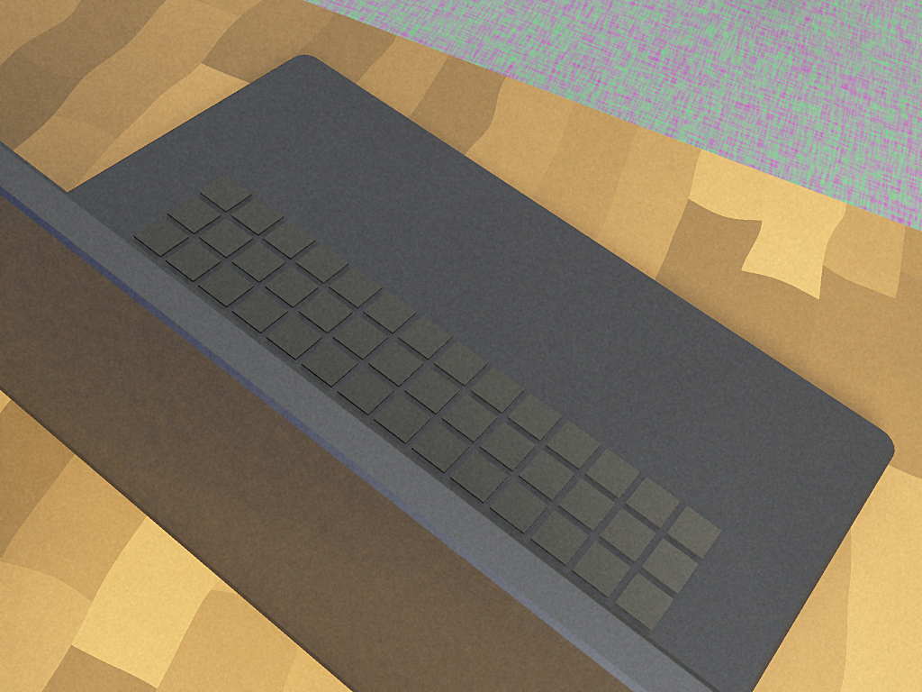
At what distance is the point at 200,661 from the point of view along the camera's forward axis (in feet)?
1.195

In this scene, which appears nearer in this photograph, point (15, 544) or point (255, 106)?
point (15, 544)

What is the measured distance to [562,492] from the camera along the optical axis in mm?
416

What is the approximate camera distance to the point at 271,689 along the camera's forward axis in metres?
0.363

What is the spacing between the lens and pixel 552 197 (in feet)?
1.751

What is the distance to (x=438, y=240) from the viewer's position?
486 mm

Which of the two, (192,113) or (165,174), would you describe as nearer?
(165,174)

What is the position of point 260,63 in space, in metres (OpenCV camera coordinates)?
(-0.103, -0.145, 0.558)

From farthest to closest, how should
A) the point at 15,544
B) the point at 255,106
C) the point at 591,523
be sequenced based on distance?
the point at 255,106 > the point at 591,523 > the point at 15,544

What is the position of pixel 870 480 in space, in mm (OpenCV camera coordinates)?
(168, 55, 445)

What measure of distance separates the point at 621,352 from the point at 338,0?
4.549 ft

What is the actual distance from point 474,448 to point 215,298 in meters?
0.123

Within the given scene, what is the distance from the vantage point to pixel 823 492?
0.437 metres

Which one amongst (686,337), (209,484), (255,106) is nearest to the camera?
(209,484)

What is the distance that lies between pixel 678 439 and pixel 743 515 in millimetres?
40

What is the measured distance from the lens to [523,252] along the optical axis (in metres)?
0.491

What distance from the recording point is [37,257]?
0.210 m

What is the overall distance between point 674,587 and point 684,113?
139.2 cm

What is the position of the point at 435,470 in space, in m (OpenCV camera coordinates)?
(-0.010, 0.047, 0.412)

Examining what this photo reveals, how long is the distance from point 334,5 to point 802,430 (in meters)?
1.411

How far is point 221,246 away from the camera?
46.1 cm

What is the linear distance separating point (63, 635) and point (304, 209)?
20.9cm

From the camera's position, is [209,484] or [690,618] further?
[690,618]
